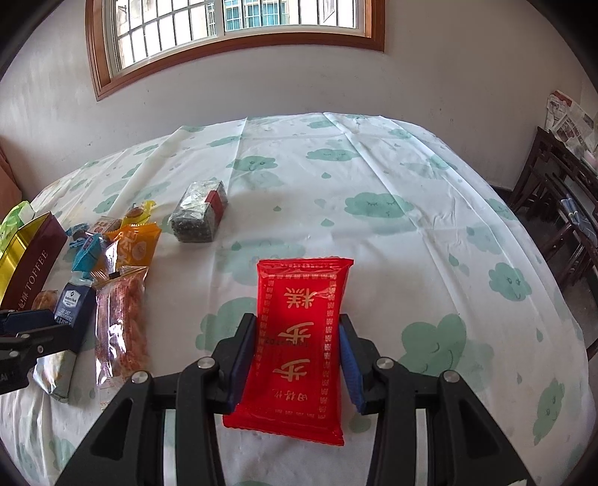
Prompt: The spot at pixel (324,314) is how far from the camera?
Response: 113 mm

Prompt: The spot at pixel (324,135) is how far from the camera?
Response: 345 mm

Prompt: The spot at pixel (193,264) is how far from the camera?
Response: 173 mm

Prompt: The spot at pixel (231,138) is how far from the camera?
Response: 357 mm

